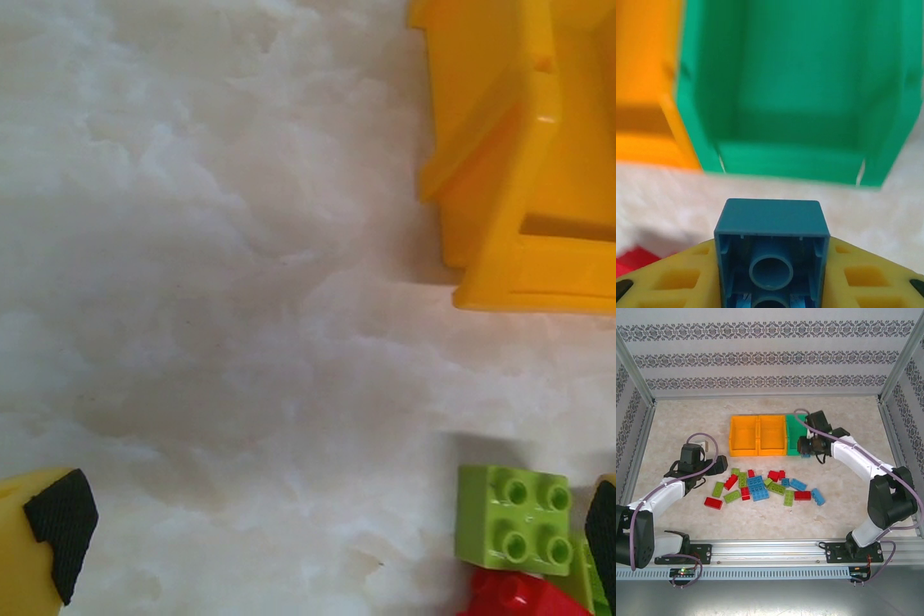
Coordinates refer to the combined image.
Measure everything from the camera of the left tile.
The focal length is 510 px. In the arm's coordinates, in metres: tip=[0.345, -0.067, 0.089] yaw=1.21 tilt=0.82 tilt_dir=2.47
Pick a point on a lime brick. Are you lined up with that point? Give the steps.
Lime brick: pixel (516, 516)
Spot straight below the gripper: (264, 489)
Offset right in the picture ≈ 0.079 m
Offset up in the picture ≈ -0.009 m
Picture right, in the arm's axes = (cos(yaw), sin(yaw)) = (cos(1.21), sin(1.21)) = (0.353, 0.936)
Picture up, in the arm's axes = (-sin(yaw), cos(yaw)) = (-0.936, 0.353)
Move = offset right · picture right + offset up · picture up = 0.079 · (0.353, 0.936) + (-0.009) · (-0.936, 0.353) = (0.036, 0.071) m
Goal = tip + move = (0.345, -0.067) + (0.036, 0.071) = (0.381, 0.004) m
Length of the move = √(0.036² + 0.071²) = 0.080 m
Lined up (within 0.02 m)? 0.080 ≥ 0.02, so no
